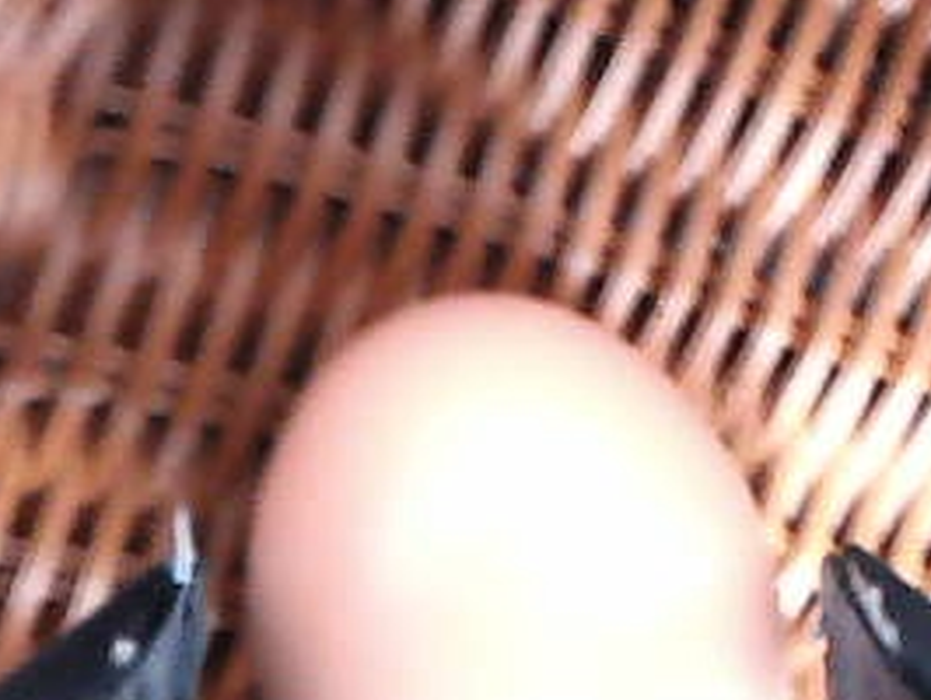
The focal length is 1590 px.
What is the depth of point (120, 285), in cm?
14.2
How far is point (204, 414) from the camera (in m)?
0.15
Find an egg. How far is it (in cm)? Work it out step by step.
Pixel: (512, 621)
Edges: (265, 689), (774, 613)
Span in the image = sqrt((774 - 265)^2 + (689 - 613)^2) = 515 px
Physical span: about 4.1 cm
Depth = focal length * physical span / span in the image = 1590 * 4.1 / 515 = 12.7 cm
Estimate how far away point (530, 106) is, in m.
0.15
